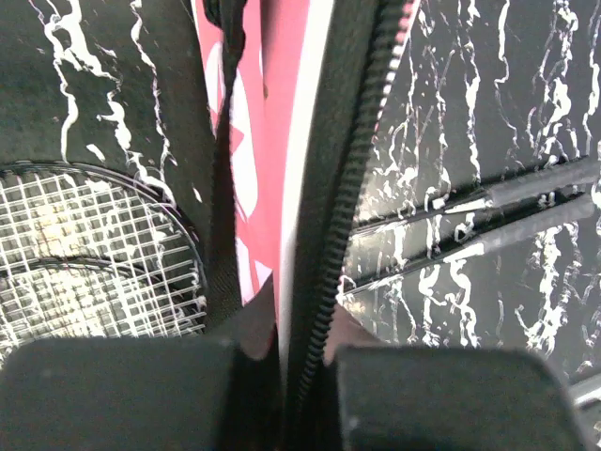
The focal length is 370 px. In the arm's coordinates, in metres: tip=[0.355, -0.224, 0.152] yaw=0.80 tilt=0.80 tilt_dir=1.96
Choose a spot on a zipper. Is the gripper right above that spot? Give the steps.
Zipper: pixel (395, 14)
Where the gripper would land: (228, 229)
Offset right in the picture ≈ -0.017 m, ignoring height (the point only appears right of the landing spot because of the viewpoint)
Offset up in the picture ≈ 0.065 m
Picture right, in the arm's axes = (cos(yaw), sin(yaw)) = (cos(0.80), sin(0.80)) = (0.697, 0.717)
Picture up, in the arm's axes = (-sin(yaw), cos(yaw)) = (-0.717, 0.697)
Move = offset right * picture right + offset up * picture up = -0.017 * (0.697, 0.717) + 0.065 * (-0.717, 0.697) = (-0.058, 0.033) m
Target = tip + move = (0.355, -0.224) + (-0.058, 0.033) = (0.297, -0.191) m
Length of the move = sqrt((-0.058)^2 + 0.033^2) = 0.067 m
Lined up (within 0.02 m)? 0.067 >= 0.02, so no
